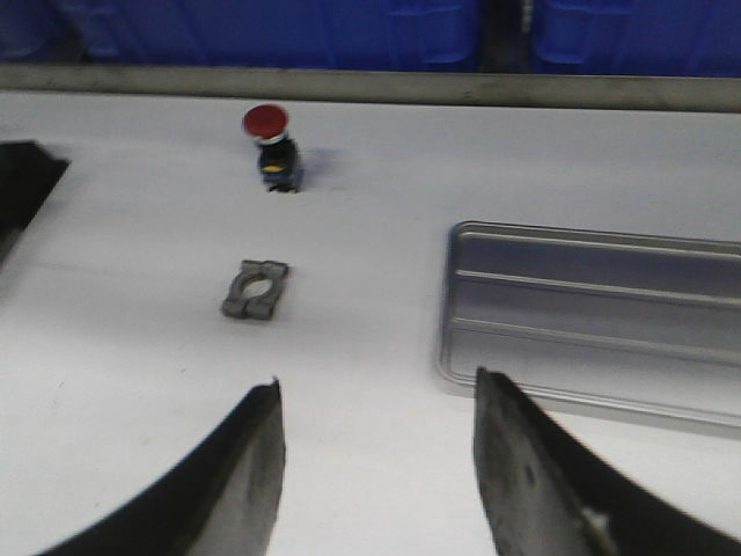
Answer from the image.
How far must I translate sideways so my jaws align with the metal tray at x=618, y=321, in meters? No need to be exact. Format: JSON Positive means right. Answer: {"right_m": 0.18}
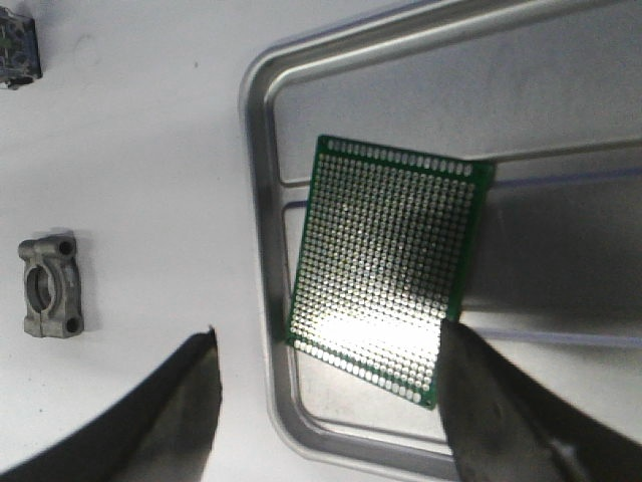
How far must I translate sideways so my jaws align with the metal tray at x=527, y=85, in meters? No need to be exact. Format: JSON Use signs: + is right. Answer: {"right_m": 0.05}
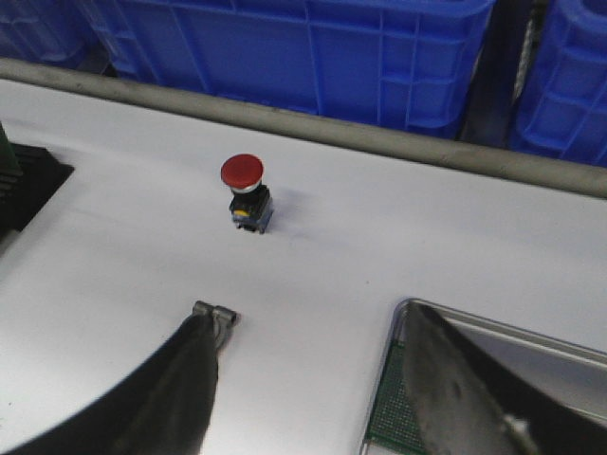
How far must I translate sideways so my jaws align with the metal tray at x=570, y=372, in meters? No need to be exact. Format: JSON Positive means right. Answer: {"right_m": 0.20}
